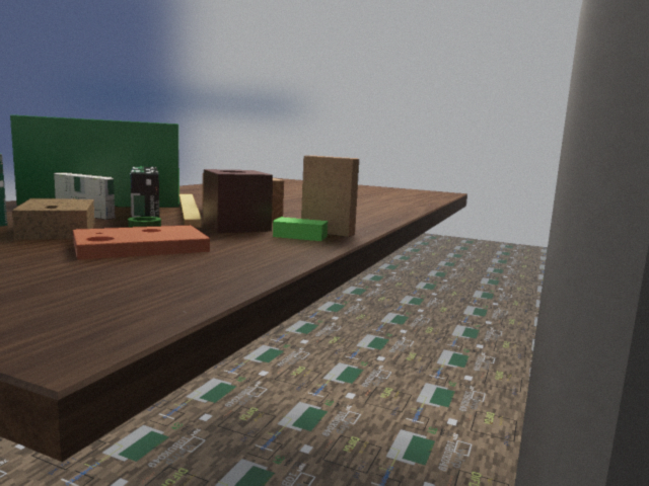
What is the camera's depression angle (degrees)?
approx. 11 degrees
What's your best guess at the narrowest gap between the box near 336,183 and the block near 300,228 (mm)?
approx. 10 millimeters
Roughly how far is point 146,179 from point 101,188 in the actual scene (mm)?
approx. 73 millimeters
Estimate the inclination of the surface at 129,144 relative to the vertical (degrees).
approx. 0 degrees
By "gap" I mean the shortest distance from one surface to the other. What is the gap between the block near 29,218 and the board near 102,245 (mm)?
approx. 19 millimeters
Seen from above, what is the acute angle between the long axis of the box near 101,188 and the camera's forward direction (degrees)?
approx. 65 degrees
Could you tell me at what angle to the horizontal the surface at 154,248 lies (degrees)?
approx. 90 degrees
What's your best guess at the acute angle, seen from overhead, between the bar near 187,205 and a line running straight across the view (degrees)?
approx. 73 degrees
